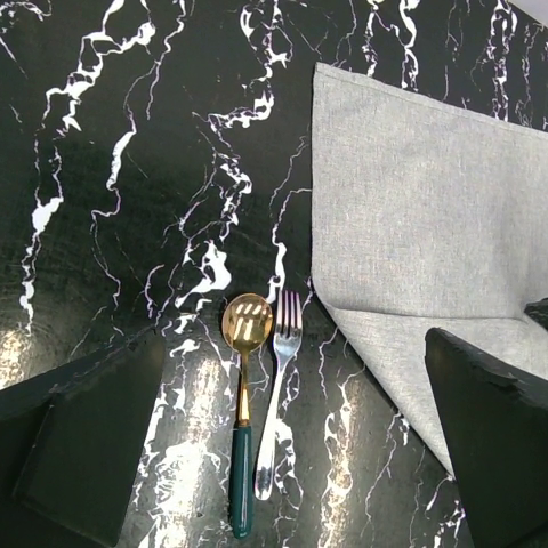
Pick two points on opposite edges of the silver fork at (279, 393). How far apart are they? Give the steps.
Physical size ~ 16.6 cm
Opposite edges: (266, 499), (293, 293)
Apparent size = sqrt((293 - 266)**2 + (499 - 293)**2) = 208 px
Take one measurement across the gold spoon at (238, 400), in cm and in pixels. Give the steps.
Physical size ~ 15.2 cm
Opposite edges: (230, 489), (250, 293)
Apparent size = sqrt((250 - 230)**2 + (489 - 293)**2) = 197 px
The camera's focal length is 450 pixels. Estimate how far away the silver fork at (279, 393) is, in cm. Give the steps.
Depth = focal length * physical size / apparent size = 450 * 16.6 / 208 = 35.9 cm
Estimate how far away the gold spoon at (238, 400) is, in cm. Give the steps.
Depth = focal length * physical size / apparent size = 450 * 15.2 / 197 = 34.7 cm
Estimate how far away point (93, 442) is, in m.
0.10
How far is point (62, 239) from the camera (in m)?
0.31
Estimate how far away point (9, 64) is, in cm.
30.4
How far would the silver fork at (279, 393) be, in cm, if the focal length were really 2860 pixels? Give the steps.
Depth = focal length * physical size / apparent size = 2860 * 16.6 / 208 = 228.3 cm
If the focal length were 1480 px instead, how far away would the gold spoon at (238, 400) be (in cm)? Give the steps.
Depth = focal length * physical size / apparent size = 1480 * 15.2 / 197 = 114.2 cm
